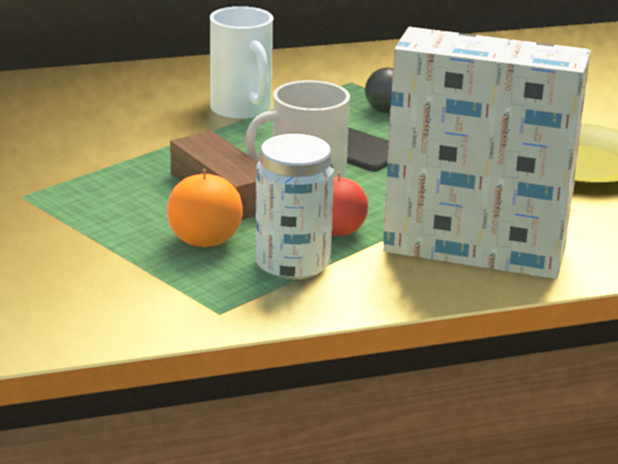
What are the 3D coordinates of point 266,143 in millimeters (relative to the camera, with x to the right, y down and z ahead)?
(-39, -82, 1354)

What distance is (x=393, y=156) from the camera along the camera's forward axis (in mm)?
1381

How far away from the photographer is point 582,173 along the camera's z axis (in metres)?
1.59

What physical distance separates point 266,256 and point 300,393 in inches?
38.29

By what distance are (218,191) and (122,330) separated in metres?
0.18

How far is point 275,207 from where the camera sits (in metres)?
1.34

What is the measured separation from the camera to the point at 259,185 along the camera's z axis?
1349 millimetres

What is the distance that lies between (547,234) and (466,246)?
3.13 inches

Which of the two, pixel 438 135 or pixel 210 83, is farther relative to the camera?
pixel 210 83

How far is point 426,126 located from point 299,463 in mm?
918

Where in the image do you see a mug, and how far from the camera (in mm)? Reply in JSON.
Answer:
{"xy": [240, 62], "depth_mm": 1677}

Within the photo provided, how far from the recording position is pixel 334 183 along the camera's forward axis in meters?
1.44

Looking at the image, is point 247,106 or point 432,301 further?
point 247,106

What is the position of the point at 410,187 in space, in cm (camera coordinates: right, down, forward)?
(9.7, -4.3, 139.0)

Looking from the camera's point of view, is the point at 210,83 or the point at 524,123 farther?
the point at 210,83

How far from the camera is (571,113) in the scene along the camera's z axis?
51.70 inches

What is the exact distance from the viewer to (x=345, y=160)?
5.137 ft

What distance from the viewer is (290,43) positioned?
2.05m
